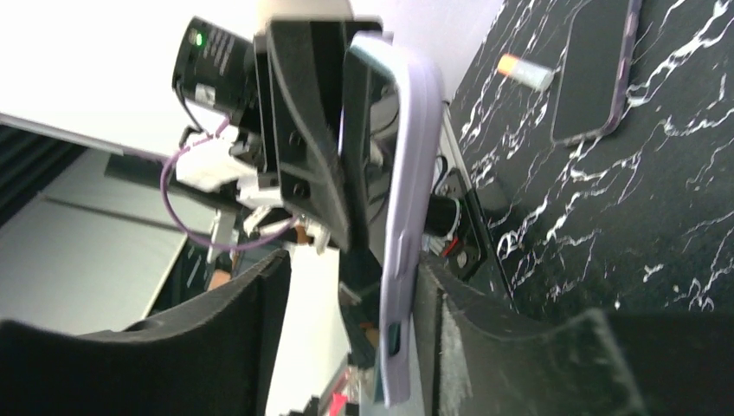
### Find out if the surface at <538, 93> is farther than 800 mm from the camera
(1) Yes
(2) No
(2) No

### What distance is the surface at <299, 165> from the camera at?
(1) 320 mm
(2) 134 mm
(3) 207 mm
(3) 207 mm

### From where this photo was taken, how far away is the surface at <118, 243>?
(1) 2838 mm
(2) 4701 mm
(1) 2838 mm

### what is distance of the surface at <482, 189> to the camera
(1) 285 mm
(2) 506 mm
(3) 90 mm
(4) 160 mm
(2) 506 mm

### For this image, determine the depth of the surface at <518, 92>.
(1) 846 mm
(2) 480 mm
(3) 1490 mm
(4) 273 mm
(2) 480 mm

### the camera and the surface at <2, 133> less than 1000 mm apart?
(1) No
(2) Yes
(1) No

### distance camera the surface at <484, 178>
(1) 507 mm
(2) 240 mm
(1) 507 mm

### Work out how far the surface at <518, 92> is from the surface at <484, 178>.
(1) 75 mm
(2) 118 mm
(2) 118 mm

